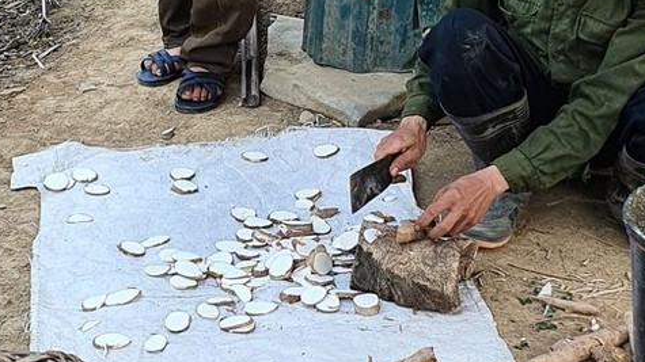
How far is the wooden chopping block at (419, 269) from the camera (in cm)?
341.6
